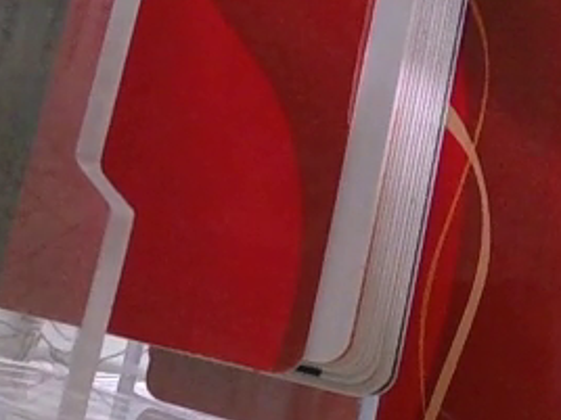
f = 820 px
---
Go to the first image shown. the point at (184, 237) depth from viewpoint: 87 millimetres
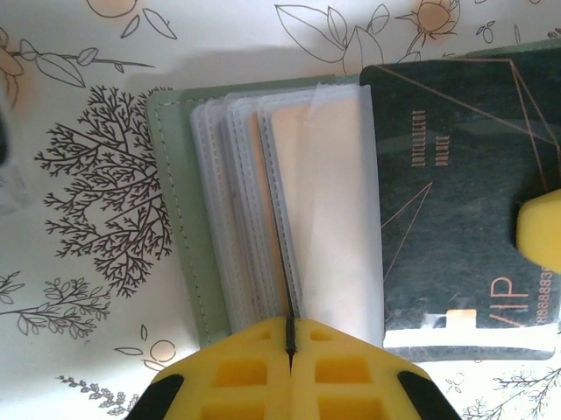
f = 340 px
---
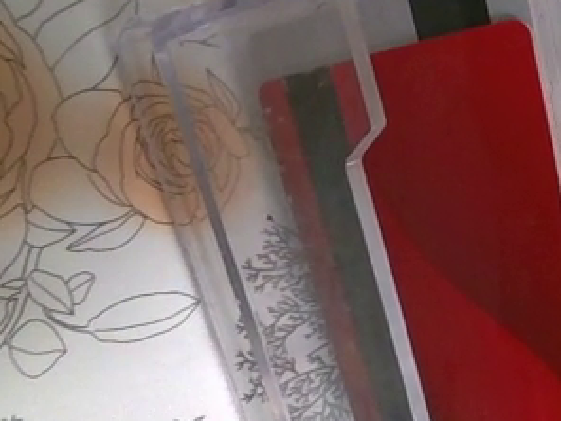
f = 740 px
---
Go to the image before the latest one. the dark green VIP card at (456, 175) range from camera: 90 millimetres
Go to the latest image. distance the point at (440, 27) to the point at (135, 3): 56 millimetres
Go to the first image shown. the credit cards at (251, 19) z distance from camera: 90 millimetres
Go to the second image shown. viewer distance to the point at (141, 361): 103 millimetres
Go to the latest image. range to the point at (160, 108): 139 millimetres
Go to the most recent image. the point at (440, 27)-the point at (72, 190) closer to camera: The point at (440, 27)
